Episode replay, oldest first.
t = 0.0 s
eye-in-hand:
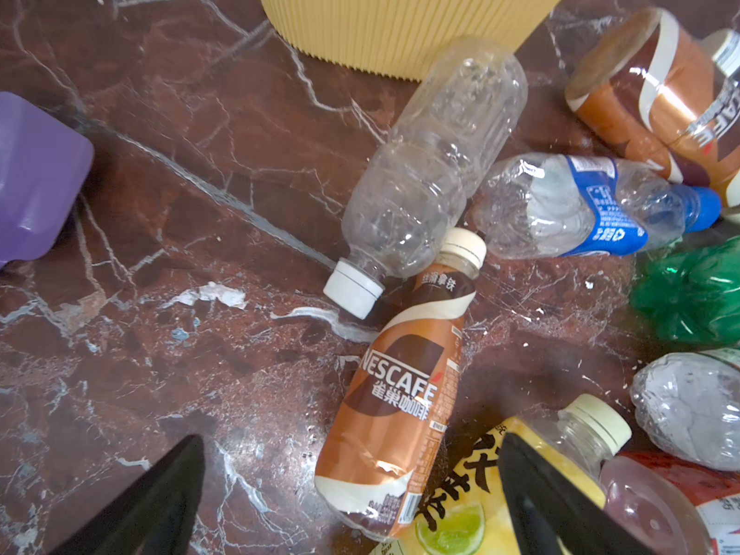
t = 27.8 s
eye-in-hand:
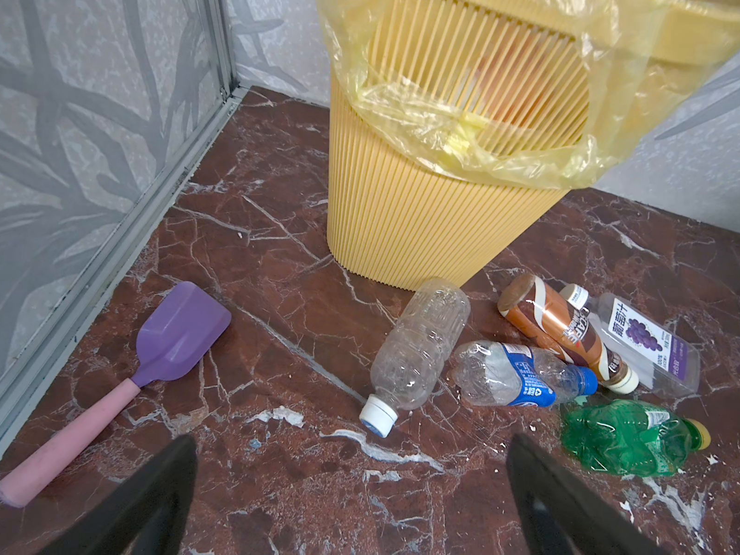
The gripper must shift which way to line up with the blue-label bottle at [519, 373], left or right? Relative to the gripper, the blue-label bottle at [519, 373] is on the right.
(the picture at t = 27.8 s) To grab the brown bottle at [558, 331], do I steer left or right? The brown bottle at [558, 331] lies to the gripper's right.
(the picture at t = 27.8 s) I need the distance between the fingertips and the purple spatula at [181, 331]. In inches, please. Measured from the fingertips, the purple spatula at [181, 331] is 10.9 inches away.
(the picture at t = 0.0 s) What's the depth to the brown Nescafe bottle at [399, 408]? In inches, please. Relative to the camera, the brown Nescafe bottle at [399, 408] sits at a depth of 6.2 inches.
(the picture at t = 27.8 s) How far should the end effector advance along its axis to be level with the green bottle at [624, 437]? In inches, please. The gripper's remaining advance to be level with the green bottle at [624, 437] is 5.4 inches.
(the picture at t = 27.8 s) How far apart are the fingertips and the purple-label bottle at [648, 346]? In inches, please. The straight-line distance between the gripper tips and the purple-label bottle at [648, 346] is 17.7 inches.
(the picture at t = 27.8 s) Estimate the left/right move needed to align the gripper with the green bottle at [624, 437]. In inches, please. For the fingers to line up with the green bottle at [624, 437], the hand should shift 10.5 inches right.
